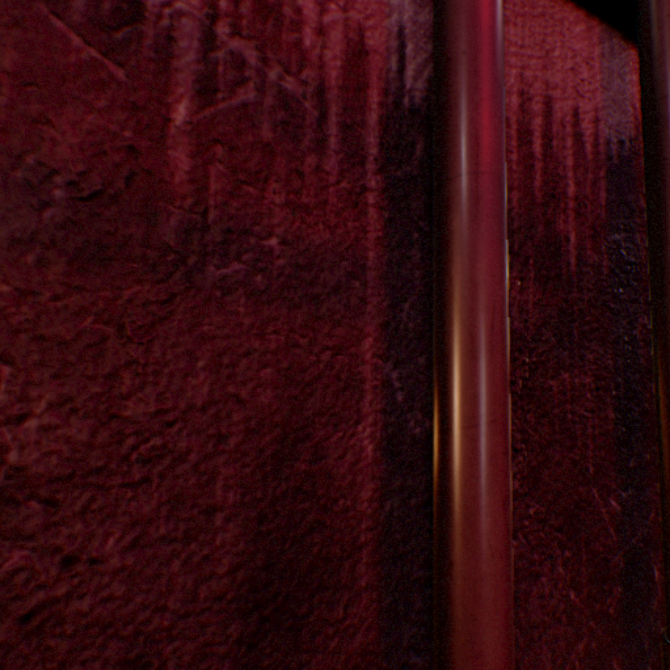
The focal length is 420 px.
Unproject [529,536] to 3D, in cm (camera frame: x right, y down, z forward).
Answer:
(66, 68, 142)

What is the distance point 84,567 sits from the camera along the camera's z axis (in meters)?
0.86

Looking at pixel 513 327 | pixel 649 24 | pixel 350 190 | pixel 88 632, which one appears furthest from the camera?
pixel 649 24

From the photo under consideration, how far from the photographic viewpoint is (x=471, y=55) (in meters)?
1.06

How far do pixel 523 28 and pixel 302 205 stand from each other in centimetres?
124

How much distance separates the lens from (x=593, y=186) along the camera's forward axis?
170 cm

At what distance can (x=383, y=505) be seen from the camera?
46.2 inches

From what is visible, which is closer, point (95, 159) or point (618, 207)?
point (95, 159)

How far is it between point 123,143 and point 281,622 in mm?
1169

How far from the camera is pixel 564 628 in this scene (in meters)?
1.47

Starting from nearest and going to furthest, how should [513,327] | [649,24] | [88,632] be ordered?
[88,632]
[513,327]
[649,24]

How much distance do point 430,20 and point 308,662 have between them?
1.91 meters

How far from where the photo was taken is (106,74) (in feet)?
3.02

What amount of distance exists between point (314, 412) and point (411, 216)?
65 centimetres

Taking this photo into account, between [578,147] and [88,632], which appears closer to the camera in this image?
[88,632]

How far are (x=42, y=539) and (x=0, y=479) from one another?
0.46 ft

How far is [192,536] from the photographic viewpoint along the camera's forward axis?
0.95 metres

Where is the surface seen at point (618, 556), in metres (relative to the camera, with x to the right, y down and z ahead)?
(1.10, 0.86, 1.63)

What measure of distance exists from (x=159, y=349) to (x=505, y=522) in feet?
2.95

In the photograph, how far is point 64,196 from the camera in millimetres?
875

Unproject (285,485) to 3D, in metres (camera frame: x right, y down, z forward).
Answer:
(-0.12, 0.37, 1.05)

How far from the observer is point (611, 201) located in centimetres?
175

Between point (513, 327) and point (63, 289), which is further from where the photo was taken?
point (513, 327)
